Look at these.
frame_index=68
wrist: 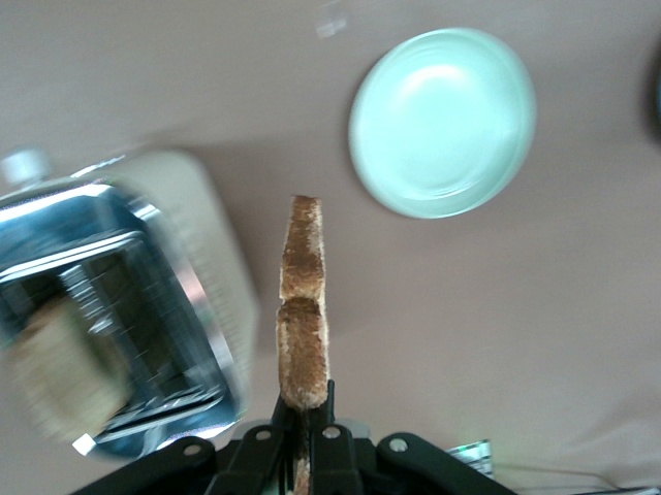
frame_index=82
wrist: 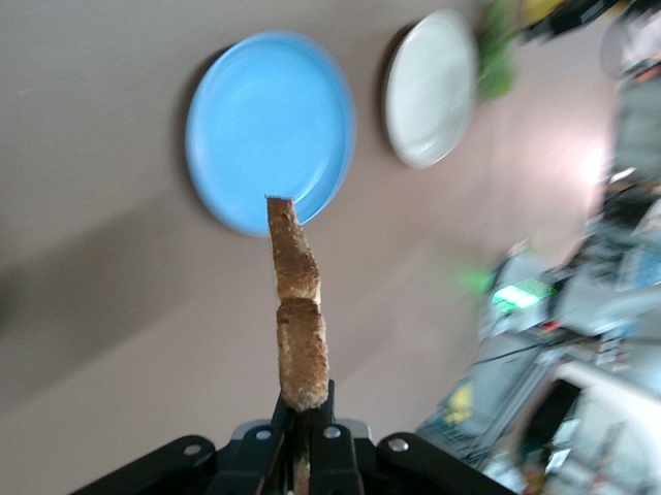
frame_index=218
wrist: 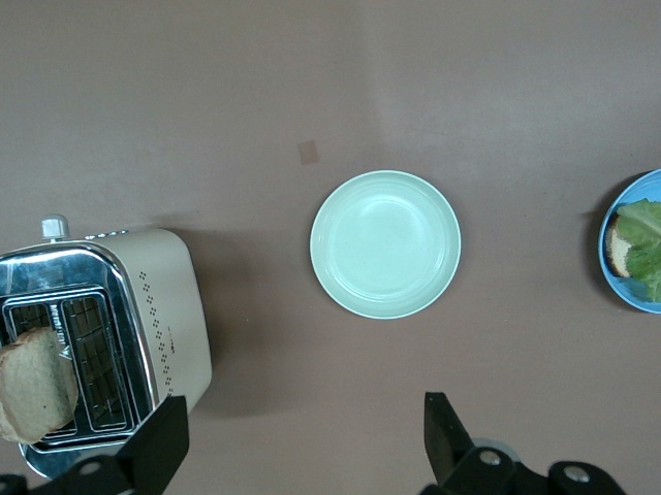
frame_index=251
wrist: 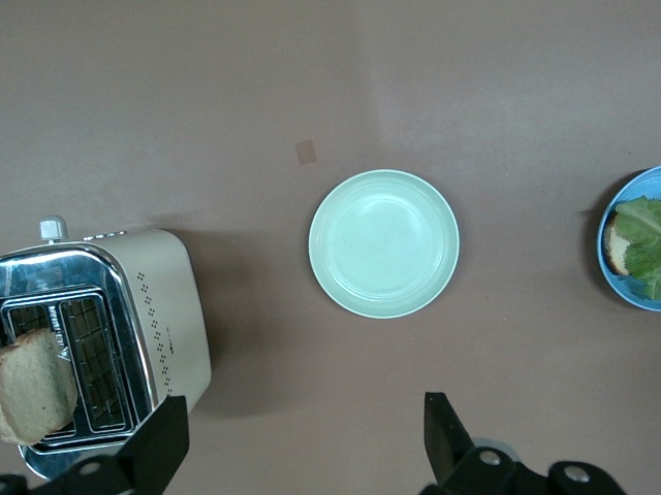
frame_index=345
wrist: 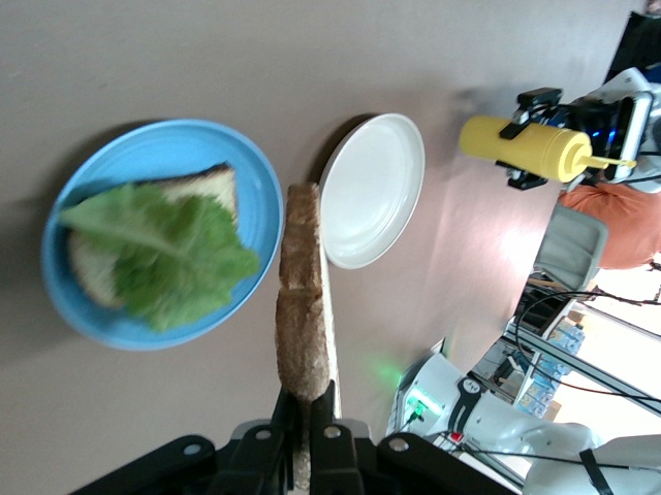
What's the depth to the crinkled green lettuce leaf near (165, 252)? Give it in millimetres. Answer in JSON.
{"estimate_mm": 311}
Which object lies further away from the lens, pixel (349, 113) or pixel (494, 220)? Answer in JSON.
{"estimate": "pixel (494, 220)"}
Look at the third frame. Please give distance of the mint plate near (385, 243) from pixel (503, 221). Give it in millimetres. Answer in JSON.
{"estimate_mm": 166}
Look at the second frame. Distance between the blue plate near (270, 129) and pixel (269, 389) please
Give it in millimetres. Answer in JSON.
{"estimate_mm": 346}
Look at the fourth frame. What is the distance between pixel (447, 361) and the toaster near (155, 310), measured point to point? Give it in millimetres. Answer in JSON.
{"estimate_mm": 397}
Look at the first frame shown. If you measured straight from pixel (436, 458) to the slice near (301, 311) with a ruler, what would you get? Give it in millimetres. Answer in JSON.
{"estimate_mm": 58}
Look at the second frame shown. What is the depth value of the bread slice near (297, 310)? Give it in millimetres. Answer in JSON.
{"estimate_mm": 133}
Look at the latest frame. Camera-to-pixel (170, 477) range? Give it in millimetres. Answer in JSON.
{"estimate_mm": 98}
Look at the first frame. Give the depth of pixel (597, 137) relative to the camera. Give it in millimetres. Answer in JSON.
{"estimate_mm": 486}
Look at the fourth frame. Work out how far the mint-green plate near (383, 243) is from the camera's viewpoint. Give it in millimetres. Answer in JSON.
{"estimate_mm": 546}
